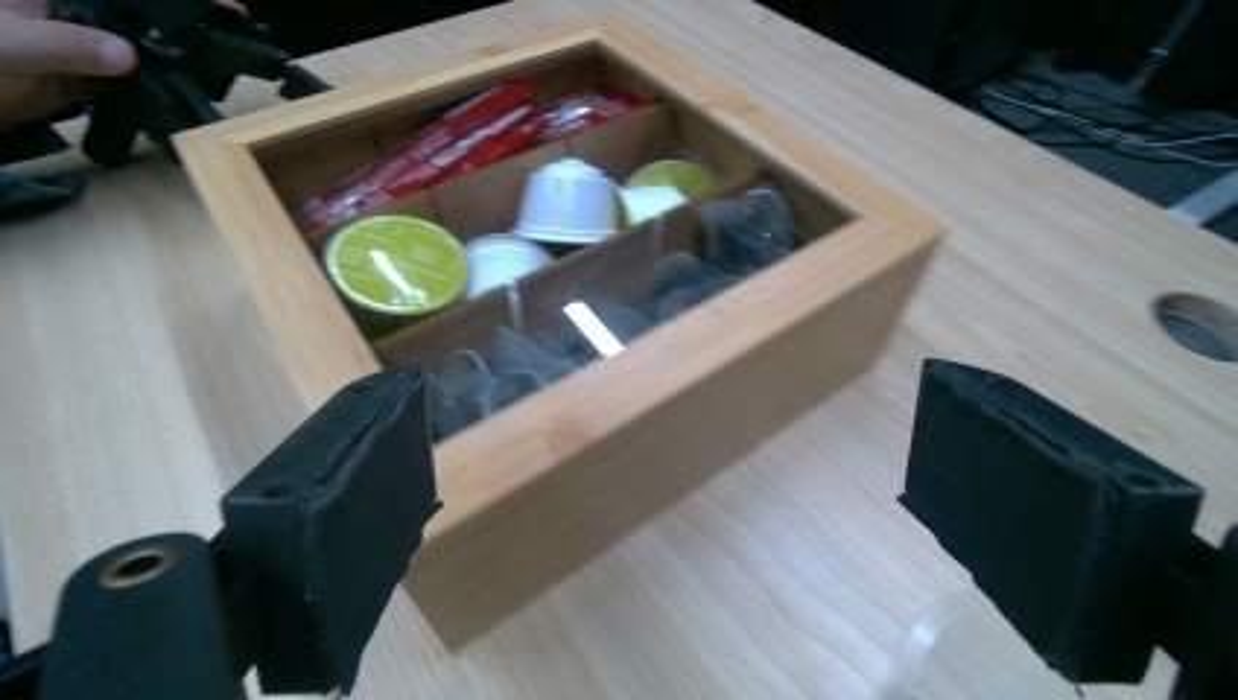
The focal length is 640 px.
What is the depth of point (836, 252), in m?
0.236
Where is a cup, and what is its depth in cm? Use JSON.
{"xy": [570, 211], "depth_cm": 27.3}
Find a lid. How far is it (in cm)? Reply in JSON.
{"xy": [398, 261], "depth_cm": 24.8}
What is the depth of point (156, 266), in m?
0.342
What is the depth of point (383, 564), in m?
0.077
